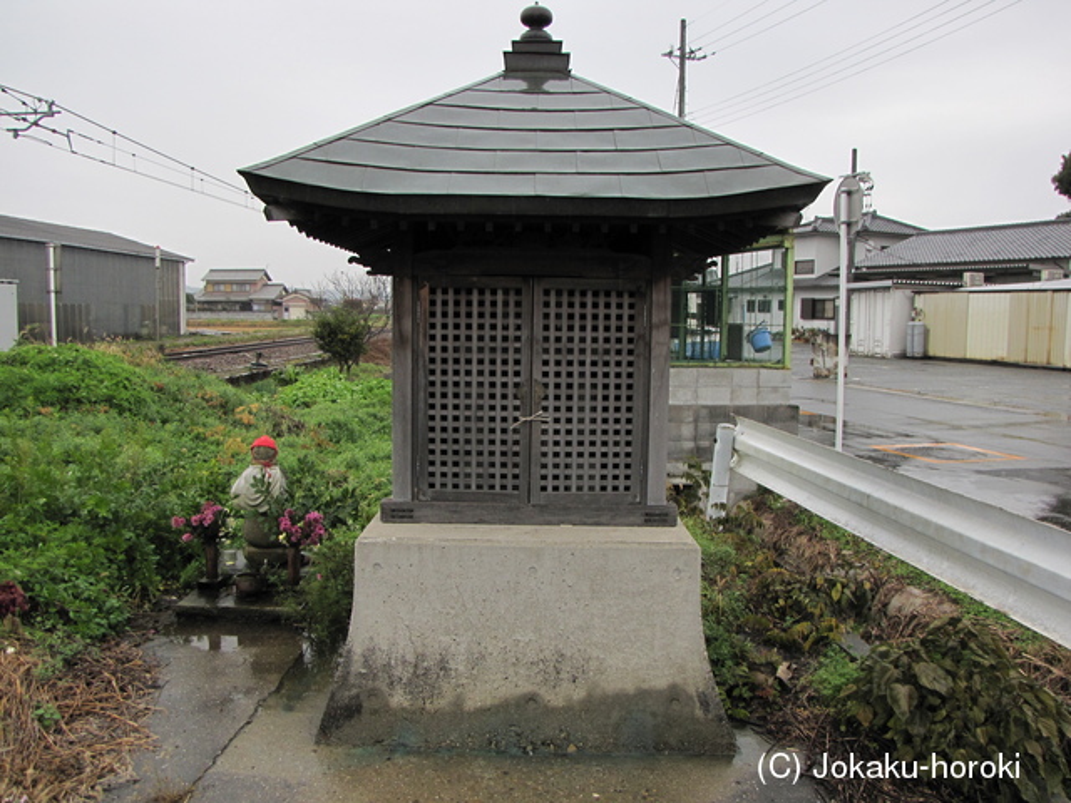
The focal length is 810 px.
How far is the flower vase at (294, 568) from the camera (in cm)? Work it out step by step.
Edges: (293, 546), (294, 586)
Physical size ≈ 29.7 cm
Size in the image = sqrt((294 - 293)^2 + (586 - 546)^2) = 40 px
Depth = focal length * physical size / size in the image = 810 * 29.7 / 40 = 601.4 cm
